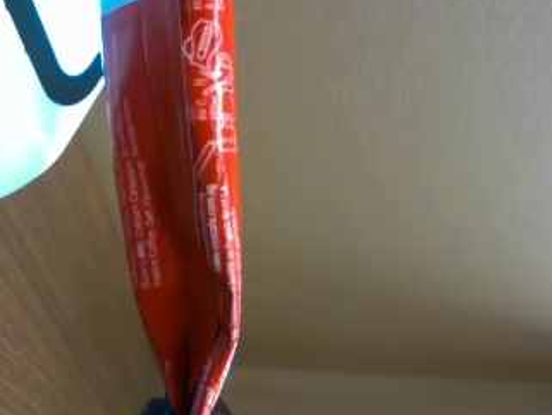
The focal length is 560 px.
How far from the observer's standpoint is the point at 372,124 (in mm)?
338

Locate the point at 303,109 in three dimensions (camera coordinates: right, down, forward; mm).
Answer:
(14, -56, 327)

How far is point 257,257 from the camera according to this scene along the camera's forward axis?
1.625ft

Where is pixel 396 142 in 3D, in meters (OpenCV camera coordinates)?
(0.071, -0.039, 0.353)

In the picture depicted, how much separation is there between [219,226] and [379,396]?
0.753 meters

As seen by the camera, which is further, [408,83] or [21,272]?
[408,83]

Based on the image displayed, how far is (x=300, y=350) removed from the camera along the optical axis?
2.327ft

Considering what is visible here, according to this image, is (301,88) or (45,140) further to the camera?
(301,88)

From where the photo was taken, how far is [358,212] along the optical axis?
424 mm

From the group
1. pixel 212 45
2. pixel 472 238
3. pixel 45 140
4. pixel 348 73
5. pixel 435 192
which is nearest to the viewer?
pixel 212 45

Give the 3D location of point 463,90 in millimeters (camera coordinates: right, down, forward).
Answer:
(97, -62, 315)

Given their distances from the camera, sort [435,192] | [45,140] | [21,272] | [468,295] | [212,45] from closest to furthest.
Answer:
[212,45] < [45,140] < [21,272] < [435,192] < [468,295]

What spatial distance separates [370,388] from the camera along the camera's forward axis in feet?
2.574

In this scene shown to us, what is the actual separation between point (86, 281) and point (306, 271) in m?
0.215

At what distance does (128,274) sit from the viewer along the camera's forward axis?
0.515 metres

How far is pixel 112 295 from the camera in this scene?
45.1 cm

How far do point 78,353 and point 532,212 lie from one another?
32.9 centimetres

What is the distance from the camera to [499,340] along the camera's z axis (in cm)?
65.7

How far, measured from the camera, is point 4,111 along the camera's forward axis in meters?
0.099

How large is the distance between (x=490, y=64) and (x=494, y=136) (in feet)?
0.200

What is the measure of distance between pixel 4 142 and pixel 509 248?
435mm

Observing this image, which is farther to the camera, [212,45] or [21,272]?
[21,272]

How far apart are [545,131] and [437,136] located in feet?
0.189
